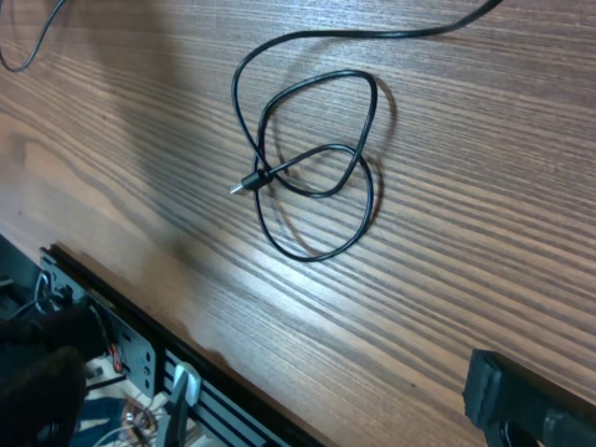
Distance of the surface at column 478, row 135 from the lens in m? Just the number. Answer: 0.199
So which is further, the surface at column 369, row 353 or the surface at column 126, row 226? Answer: surface at column 126, row 226
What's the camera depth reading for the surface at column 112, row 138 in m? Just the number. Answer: 0.375
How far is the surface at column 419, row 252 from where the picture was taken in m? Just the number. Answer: 0.230
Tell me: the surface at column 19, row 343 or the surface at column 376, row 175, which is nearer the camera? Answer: surface at column 376, row 175
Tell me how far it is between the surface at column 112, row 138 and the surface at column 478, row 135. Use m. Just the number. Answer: 0.320
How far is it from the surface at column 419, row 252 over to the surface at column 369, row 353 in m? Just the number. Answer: 0.079
